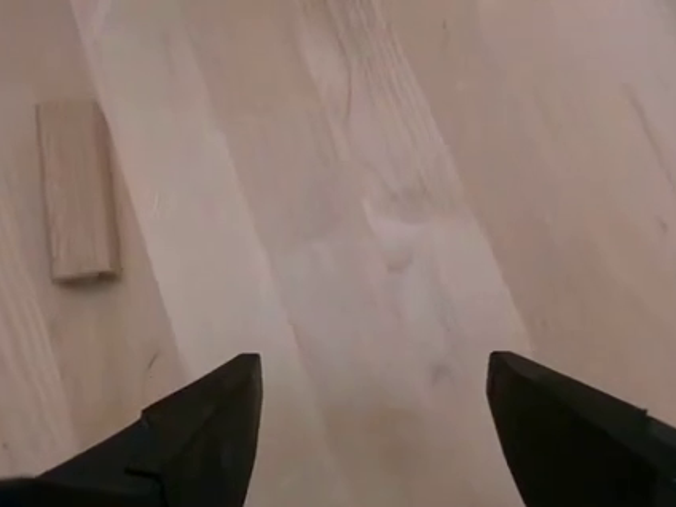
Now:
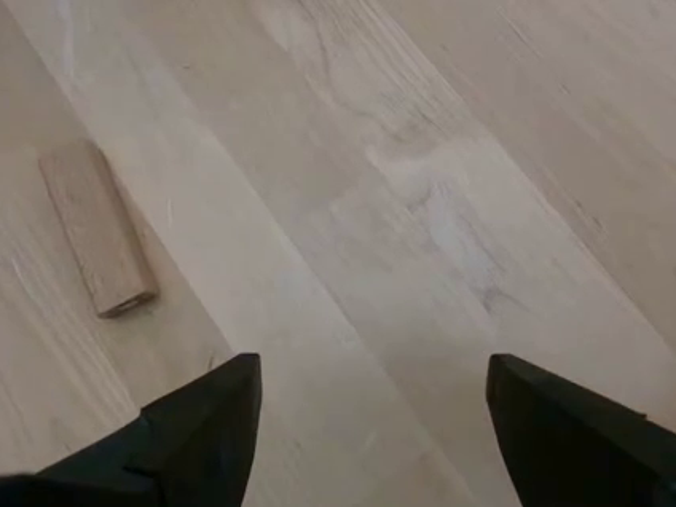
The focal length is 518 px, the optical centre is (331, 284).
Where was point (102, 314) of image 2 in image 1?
[56, 280]
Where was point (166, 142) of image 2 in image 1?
[173, 130]
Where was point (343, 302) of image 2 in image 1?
[301, 337]
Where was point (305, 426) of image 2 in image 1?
hidden
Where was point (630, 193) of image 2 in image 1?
[583, 315]
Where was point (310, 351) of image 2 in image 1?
hidden
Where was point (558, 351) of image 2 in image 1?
[484, 440]
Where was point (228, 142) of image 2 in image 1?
[234, 151]
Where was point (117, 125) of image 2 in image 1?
[128, 97]
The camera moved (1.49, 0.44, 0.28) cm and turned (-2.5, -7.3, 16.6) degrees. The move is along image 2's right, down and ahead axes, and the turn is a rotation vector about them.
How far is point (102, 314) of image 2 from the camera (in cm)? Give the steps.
Match in image 1: (56, 280)
Lens distortion: small
With the camera's turn undone = (56, 280) rotated by (2.5, 7.3, -16.6) degrees = (142, 324)
Parallax in x = 142 - 102 = 40 px
Pixels from centre = 142 - 331 = -189 px
Depth = (focal length · move right - pixels from centre · move ahead) / parallax = (518 · 1.49 - (-189) · 0.28) / 40 = (771.82 - (-52.92)) / 40 = 824.74 / 40 = 20.6 cm
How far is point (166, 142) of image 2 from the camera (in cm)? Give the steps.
Match in image 1: (173, 130)
Lens distortion: small
With the camera's turn undone = (173, 130) rotated by (2.5, 7.3, -16.6) degrees = (201, 153)
Parallax in x = 201 - 166 = 35 px
Pixels from centre = 201 - 331 = -130 px
Depth = (focal length · move right - pixels from centre · move ahead) / parallax = (518 · 1.49 - (-130) · 0.28) / 35 = (771.82 - (-36.4)) / 35 = 808.22 / 35 = 23.1 cm
